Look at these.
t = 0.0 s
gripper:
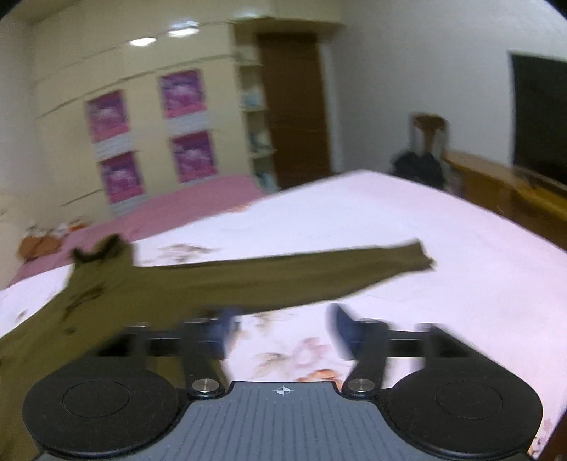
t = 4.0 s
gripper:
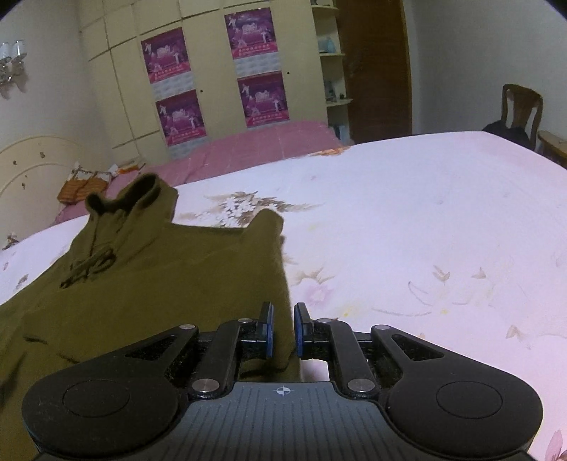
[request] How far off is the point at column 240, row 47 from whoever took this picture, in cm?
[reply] 163 cm
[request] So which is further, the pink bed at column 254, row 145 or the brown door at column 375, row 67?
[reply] The brown door
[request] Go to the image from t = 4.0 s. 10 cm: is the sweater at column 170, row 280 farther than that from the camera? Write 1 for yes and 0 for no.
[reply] 1
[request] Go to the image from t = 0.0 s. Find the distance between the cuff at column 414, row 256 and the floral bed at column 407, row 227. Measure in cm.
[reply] 10 cm
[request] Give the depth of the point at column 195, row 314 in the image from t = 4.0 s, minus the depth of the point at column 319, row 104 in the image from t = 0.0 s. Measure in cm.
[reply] -239 cm
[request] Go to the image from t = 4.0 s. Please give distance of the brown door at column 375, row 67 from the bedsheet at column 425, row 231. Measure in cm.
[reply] 251 cm
